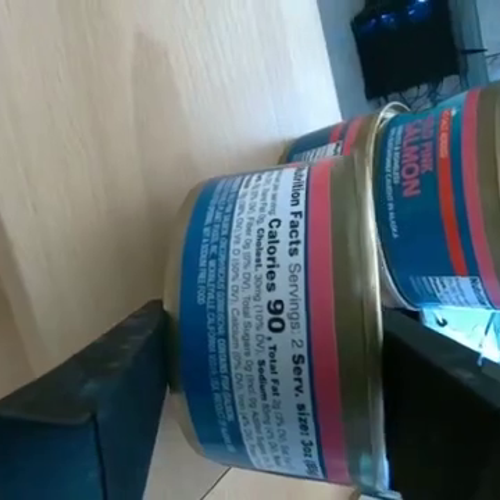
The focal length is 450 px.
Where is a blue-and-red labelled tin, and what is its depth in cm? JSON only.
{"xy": [274, 256], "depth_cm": 9.5}
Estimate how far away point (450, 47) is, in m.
2.121
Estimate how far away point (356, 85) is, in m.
2.274
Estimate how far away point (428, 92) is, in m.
2.468
